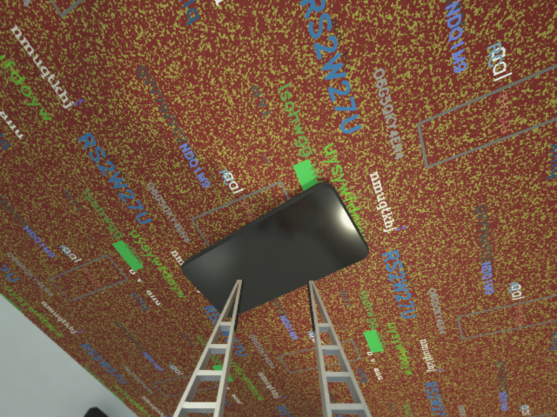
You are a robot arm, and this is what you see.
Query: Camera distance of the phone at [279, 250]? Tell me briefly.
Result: About 160 millimeters from the camera.
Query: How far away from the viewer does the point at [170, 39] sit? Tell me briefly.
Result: Looks like 121 millimeters.
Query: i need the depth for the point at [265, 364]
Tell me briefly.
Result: Roughly 225 millimeters.
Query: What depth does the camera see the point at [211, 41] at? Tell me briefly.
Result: About 120 millimeters.
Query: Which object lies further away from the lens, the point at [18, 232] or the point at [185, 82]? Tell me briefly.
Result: The point at [18, 232], I'd say.
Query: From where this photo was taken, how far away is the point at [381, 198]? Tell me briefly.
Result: Depth: 147 millimeters.
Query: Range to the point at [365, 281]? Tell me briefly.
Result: About 174 millimeters from the camera.
